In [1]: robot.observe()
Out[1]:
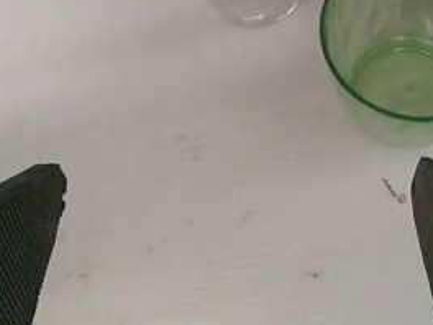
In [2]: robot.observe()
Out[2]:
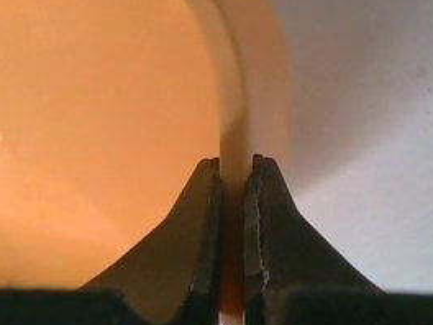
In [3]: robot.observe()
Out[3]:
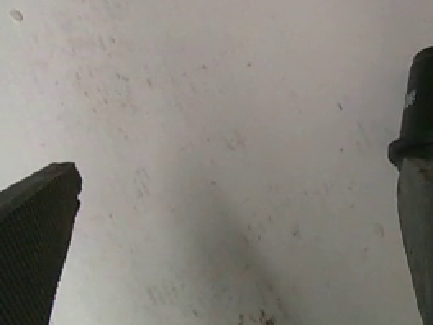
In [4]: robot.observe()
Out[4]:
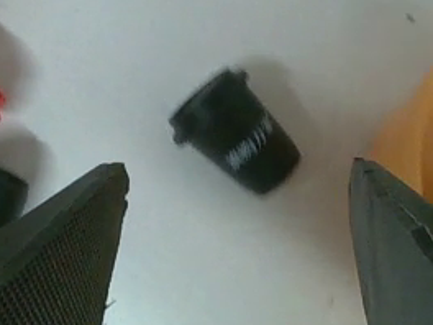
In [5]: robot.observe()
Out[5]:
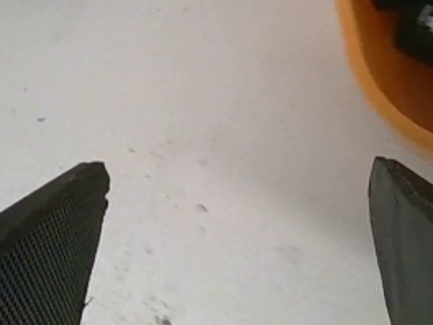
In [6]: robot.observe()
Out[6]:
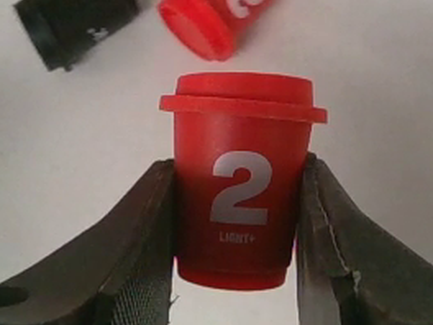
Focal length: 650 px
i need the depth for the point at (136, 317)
Close to 3.3 inches.
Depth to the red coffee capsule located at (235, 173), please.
About 5.0 inches.
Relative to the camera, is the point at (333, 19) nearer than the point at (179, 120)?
no
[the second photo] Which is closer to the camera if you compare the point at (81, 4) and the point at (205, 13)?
The point at (205, 13) is closer.
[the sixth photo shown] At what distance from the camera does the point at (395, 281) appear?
Approximately 3.2 inches.
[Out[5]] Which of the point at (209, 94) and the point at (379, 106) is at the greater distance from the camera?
The point at (209, 94), it's more distant.
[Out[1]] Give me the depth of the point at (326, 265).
Looks like 13.0 inches.
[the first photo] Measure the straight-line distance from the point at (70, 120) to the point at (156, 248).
Around 3.7 inches.
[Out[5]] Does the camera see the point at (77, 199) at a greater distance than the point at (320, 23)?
no
